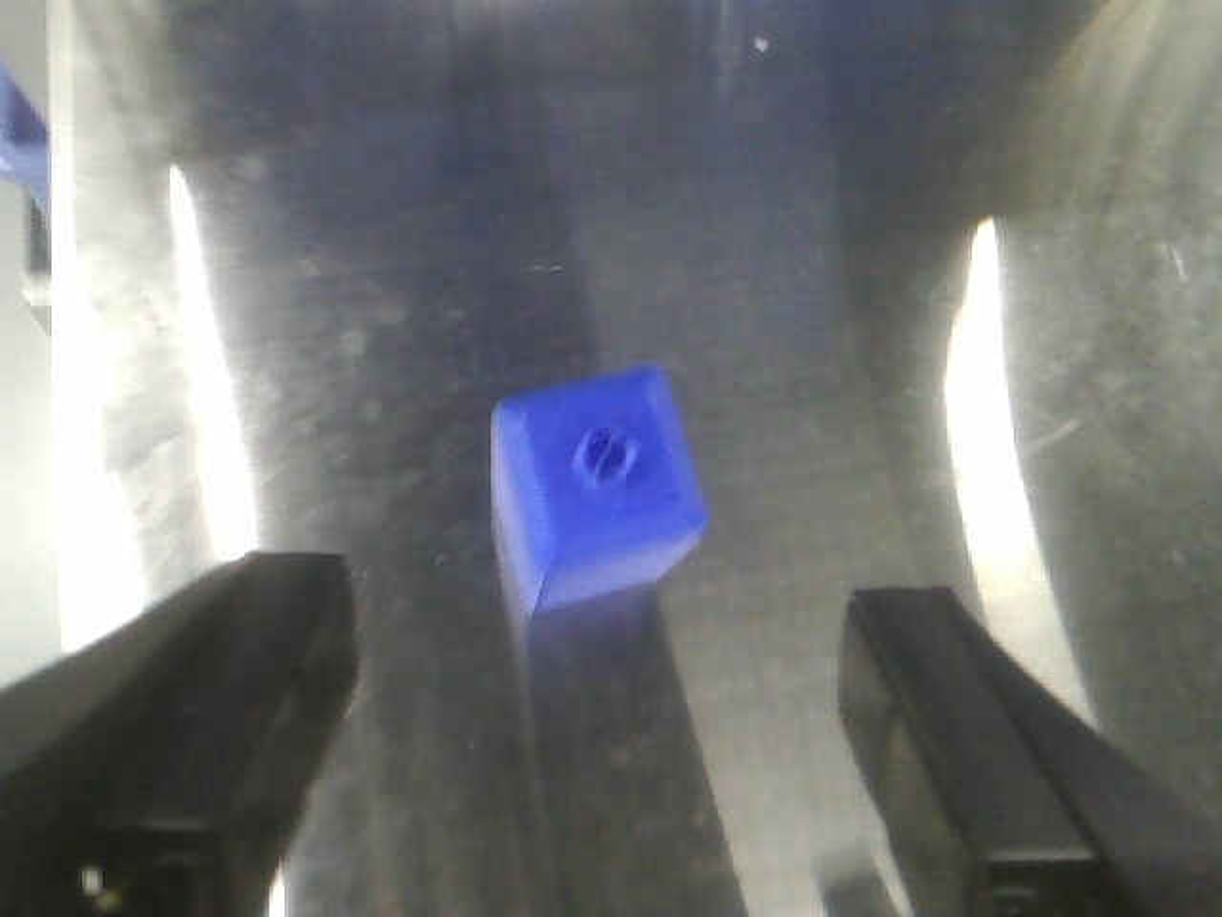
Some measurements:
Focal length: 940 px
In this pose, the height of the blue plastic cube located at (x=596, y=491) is 7 centimeters.
